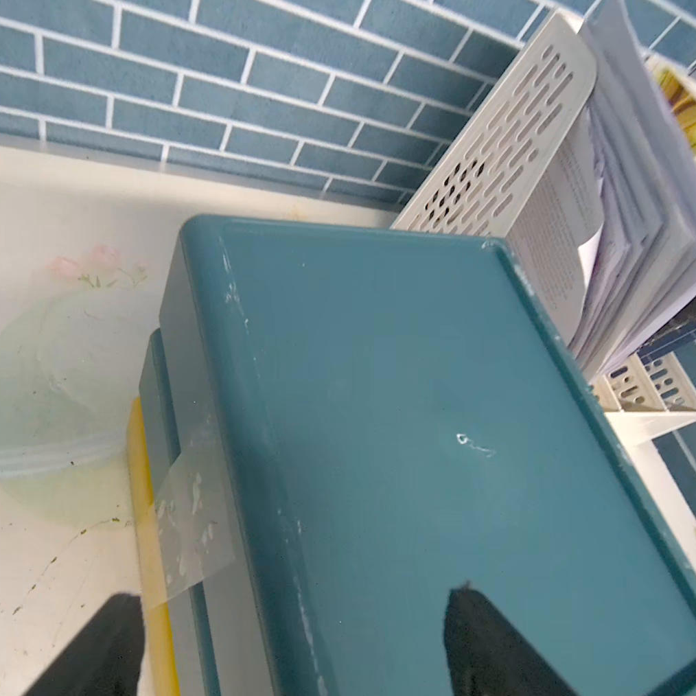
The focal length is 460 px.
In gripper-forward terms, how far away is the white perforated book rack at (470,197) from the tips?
0.398 metres
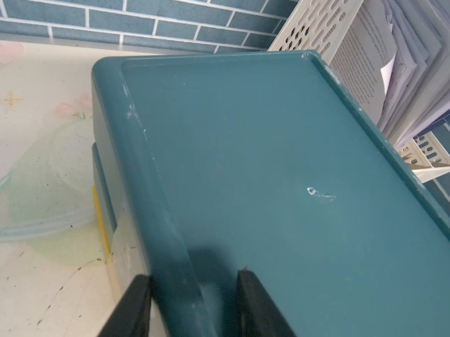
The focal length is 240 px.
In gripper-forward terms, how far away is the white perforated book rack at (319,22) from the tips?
0.334 metres
